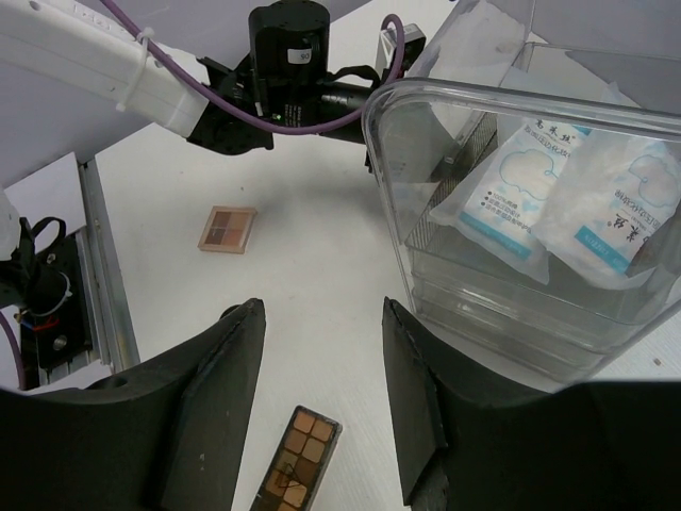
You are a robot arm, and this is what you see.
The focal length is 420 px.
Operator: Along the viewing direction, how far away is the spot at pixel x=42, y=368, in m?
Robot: About 0.536m from the camera.
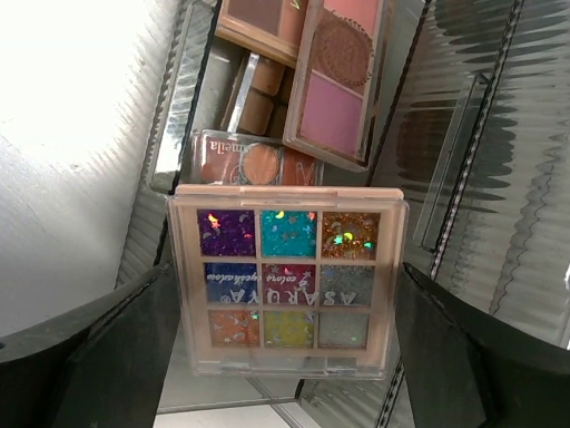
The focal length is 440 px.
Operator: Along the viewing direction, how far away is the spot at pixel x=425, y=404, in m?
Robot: About 0.107m from the camera.
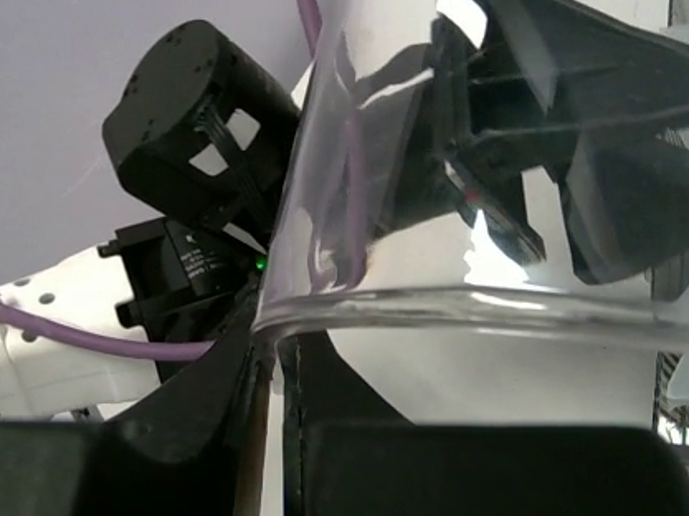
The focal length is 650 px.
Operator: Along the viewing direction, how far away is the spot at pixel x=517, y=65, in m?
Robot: About 0.209m from the camera.
